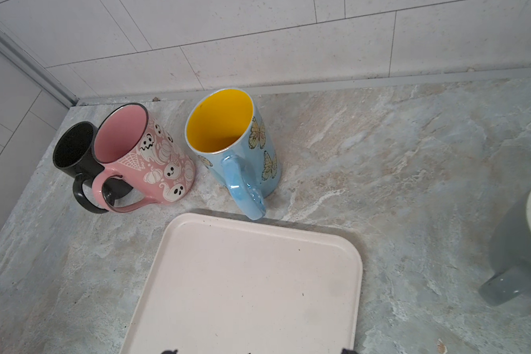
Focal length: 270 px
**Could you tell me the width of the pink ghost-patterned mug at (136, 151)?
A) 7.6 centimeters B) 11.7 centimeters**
B) 11.7 centimeters

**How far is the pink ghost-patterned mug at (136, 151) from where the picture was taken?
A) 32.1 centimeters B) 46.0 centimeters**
A) 32.1 centimeters

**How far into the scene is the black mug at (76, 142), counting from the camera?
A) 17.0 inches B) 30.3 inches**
A) 17.0 inches

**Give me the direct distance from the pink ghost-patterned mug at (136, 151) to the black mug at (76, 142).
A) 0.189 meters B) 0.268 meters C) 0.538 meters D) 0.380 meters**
A) 0.189 meters

